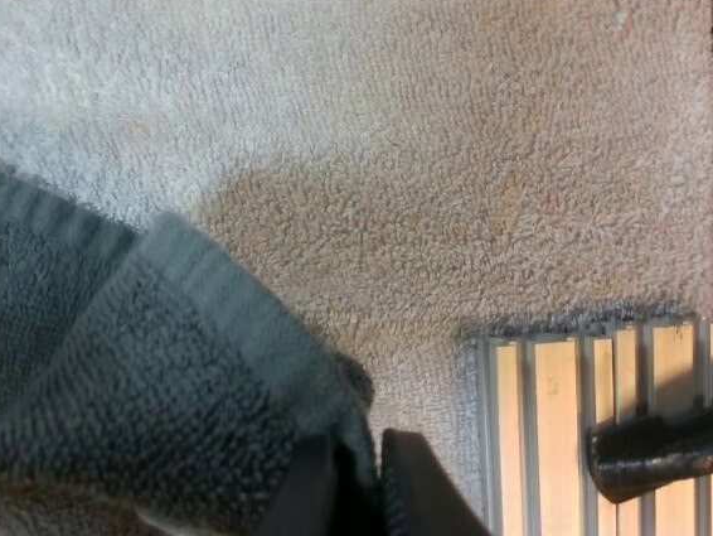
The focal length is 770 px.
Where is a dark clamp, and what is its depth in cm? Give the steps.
Location: (651, 450)
Edges: (647, 416), (658, 487)
Size in the image = sqrt((658 - 647)^2 + (487 - 416)^2) = 72 px
Physical size: about 2.1 cm
Distance from the camera = focal length * physical size / size in the image = 770 * 2.1 / 72 = 22.5 cm
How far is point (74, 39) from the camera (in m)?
0.224
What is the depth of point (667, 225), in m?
0.244
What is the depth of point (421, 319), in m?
0.241
